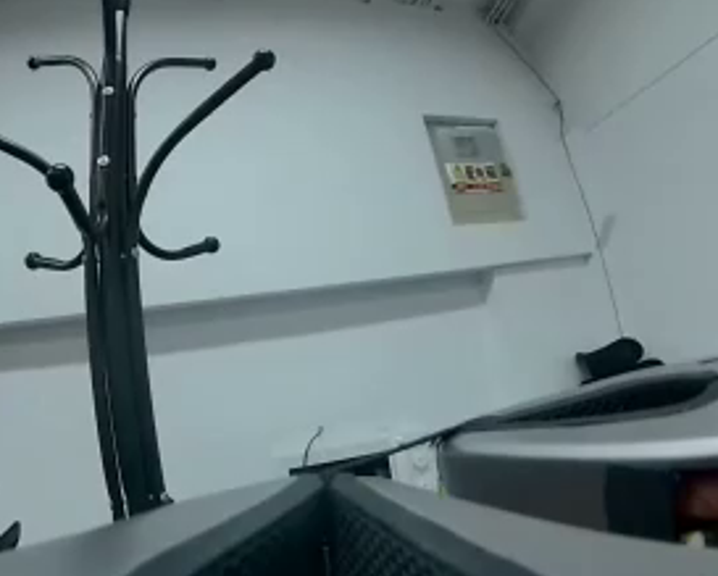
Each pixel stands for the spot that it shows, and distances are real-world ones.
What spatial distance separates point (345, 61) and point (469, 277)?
113.0 centimetres

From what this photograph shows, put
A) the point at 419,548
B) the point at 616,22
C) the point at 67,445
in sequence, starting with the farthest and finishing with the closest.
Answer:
the point at 616,22 > the point at 67,445 > the point at 419,548

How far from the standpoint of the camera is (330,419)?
1.449 m

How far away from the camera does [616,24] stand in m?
1.573

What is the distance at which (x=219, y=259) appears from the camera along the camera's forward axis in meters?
1.304

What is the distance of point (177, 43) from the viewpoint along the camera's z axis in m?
1.421

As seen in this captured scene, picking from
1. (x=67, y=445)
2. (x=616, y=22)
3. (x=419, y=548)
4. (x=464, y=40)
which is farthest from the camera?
(x=464, y=40)

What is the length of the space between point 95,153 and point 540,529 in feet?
1.519

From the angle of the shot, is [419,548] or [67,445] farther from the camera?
[67,445]

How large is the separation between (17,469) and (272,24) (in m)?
2.099

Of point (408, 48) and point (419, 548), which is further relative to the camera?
point (408, 48)

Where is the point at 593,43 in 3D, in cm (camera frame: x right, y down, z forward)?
(121.7, -123.3, 171.7)

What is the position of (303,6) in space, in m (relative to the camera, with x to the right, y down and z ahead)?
(-0.241, -1.363, 1.671)

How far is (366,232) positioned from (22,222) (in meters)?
1.267

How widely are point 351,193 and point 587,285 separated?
128.6 centimetres

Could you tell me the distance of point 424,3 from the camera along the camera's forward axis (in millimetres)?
1930

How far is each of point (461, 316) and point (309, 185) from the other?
0.859 m

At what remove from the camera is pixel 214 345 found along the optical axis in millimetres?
1366

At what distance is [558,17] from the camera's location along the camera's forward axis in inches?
72.19

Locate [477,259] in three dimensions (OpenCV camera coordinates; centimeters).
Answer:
(50.1, -12.1, 166.2)

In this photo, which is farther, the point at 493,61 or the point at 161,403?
the point at 493,61

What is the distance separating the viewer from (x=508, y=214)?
70.46 inches

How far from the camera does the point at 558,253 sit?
1.829 meters
